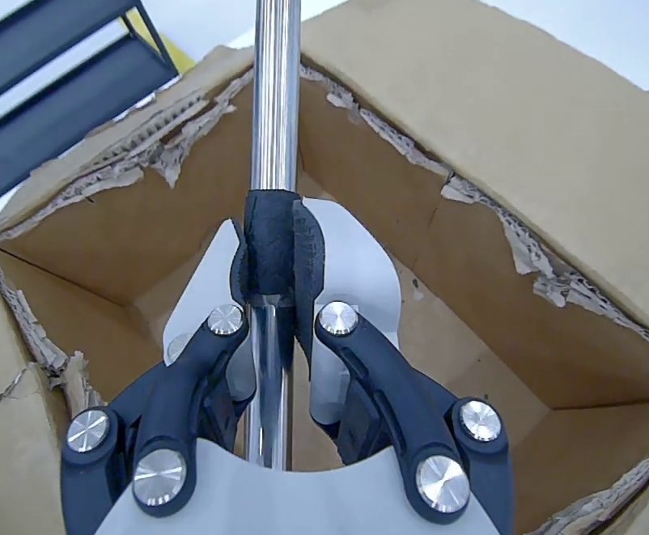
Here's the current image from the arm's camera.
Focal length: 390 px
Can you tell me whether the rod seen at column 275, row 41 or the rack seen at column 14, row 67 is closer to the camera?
the rod
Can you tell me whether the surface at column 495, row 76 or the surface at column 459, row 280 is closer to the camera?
the surface at column 495, row 76
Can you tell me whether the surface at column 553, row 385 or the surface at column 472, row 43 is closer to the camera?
the surface at column 472, row 43
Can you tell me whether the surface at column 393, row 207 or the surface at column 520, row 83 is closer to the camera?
the surface at column 520, row 83
